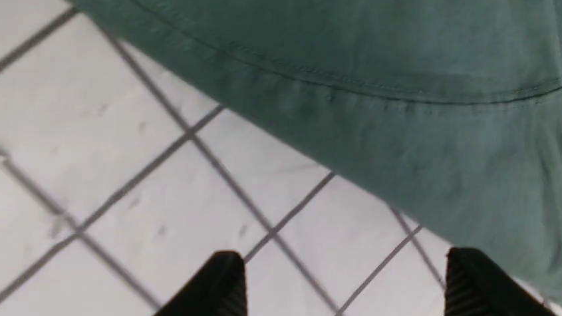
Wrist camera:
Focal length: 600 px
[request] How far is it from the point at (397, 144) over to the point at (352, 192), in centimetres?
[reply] 2.5 centimetres.
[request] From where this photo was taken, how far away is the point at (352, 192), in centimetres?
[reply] 22.7 centimetres.
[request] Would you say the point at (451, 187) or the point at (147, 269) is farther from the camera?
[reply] The point at (451, 187).
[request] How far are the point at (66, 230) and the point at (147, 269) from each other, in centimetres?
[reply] 2.9 centimetres.
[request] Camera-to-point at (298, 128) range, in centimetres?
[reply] 20.0 centimetres.
